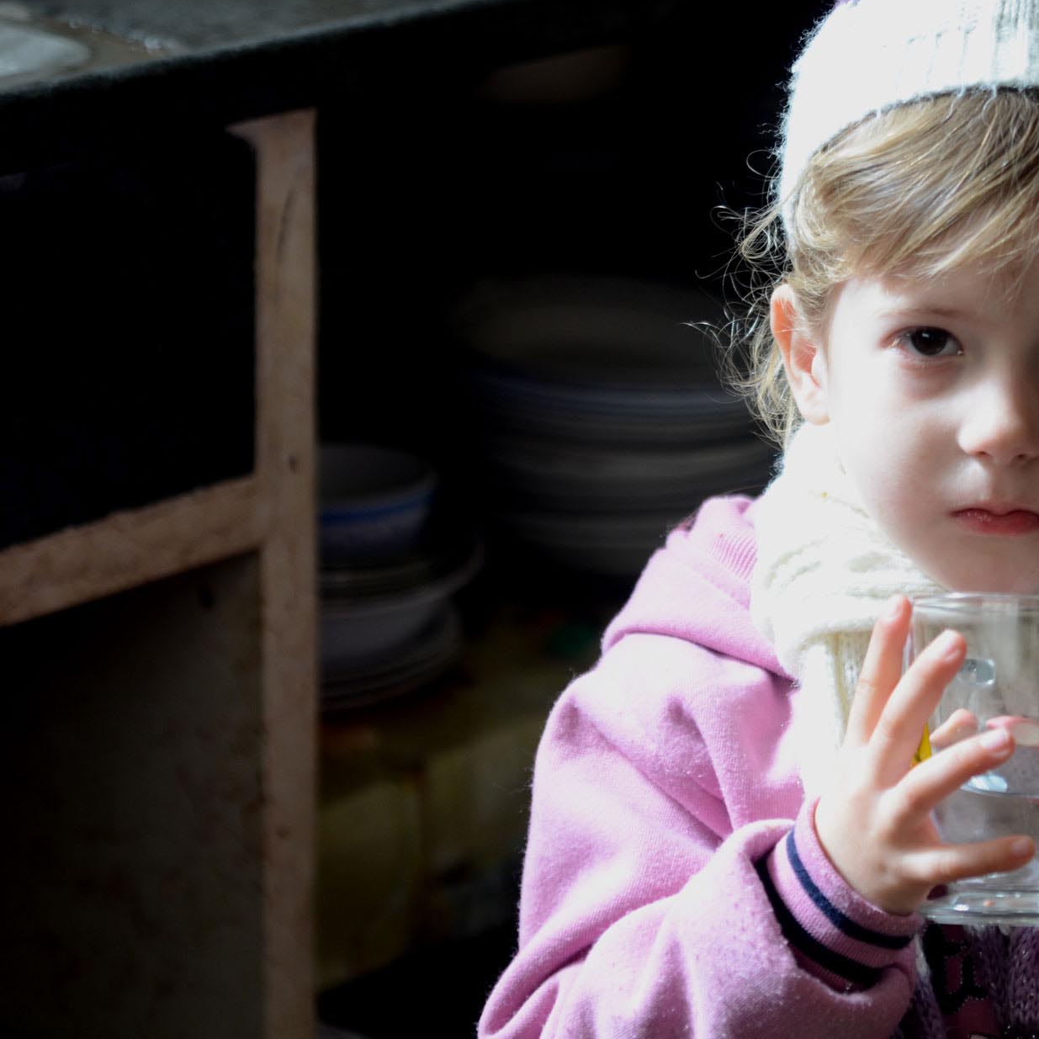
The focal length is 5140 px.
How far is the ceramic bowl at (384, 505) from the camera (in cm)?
215.9
